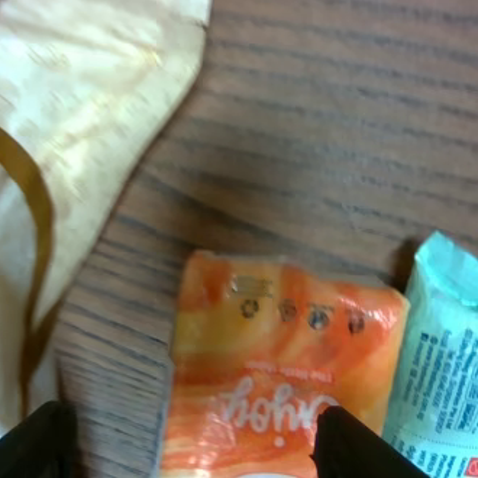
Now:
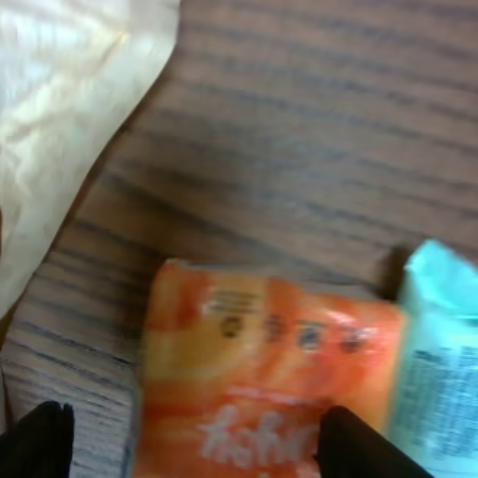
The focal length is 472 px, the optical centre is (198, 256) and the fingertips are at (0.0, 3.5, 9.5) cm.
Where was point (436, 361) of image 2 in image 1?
[438, 343]
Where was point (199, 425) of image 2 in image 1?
[221, 394]
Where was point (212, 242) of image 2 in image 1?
[237, 235]
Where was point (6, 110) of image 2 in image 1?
[59, 125]
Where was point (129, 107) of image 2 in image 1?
[163, 117]
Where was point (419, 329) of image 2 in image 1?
[422, 313]
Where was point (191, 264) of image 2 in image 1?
[216, 254]
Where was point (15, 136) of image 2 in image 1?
[66, 146]
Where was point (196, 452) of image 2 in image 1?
[218, 417]
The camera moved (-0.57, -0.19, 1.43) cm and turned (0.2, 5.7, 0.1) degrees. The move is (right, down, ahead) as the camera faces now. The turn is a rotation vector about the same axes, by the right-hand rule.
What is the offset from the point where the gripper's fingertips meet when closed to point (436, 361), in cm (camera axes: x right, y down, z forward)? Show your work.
Match in image 1: (438, 343)
Lens distortion: small
Without the rotation = (438, 343) rotated by (-0.2, -5.7, -0.1) degrees = (382, 341)
Disparity in x = 382 − 436 = -54 px
Pixels from centre = 382 − 198 = 184 px
Depth = (focal length × move right − pixels from centre × move ahead) / disparity = (472 × (-0.57) − 184 × 1.43) / (-54) = (-269.04 − 263.12) / (-54) = -532.16 / (-54) = 9.9 cm
Right of the camera = (x − centre x) × depth / focal length = (436 − 198) × 9.9 / 472 = 5.0 cm
Down from the camera = (y − centre y) × depth / focal length = (361 − 256) × 9.9 / 472 = 2.2 cm
Offset = (right, down, depth) − fingertips = (5.0, 2.2, 9.9) − (0.0, 3.5, 9.5) = (5.0, -1.3, 0.4) cm
Between the fingers? no
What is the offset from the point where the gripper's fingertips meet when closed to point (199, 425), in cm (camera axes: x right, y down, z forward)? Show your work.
Match in image 1: (221, 394)
Lens distortion: small
Without the rotation = (221, 394) rotated by (-0.2, -5.7, -0.1) degrees = (174, 396)
Disparity in y = 396 − 425 = -29 px
Pixels from centre = 396 − 256 = 140 px
Depth = (focal length × move down − pixels from centre × move ahead) / disparity = (472 × (-0.19) − 140 × 1.43) / (-29) = (-89.68 − 200.2) / (-29) = -289.88 / (-29) = 10.0 cm
Right of the camera = (x − centre x) × depth / focal length = (199 − 198) × 10.0 / 472 = 0.0 cm
Down from the camera = (y − centre y) × depth / focal length = (425 − 256) × 10.0 / 472 = 3.6 cm
Offset = (right, down, depth) − fingertips = (0.0, 3.6, 10.0) − (0.0, 3.5, 9.5) = (0.0, 0.1, 0.5) cm
Between the fingers? yes
